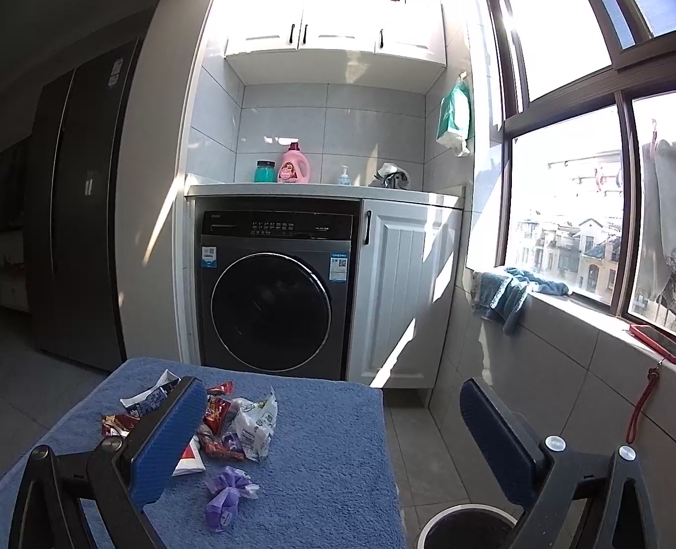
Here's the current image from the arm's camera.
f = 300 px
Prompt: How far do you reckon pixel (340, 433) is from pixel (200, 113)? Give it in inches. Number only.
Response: 52

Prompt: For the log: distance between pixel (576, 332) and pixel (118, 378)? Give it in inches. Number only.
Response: 39

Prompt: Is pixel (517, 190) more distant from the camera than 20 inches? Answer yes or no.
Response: yes

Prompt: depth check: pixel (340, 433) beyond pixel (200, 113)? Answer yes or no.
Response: no

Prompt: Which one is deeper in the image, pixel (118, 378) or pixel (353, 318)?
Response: pixel (353, 318)

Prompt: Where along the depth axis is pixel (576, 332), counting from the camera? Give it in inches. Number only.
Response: 19

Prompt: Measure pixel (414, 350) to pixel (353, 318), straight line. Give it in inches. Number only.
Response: 12

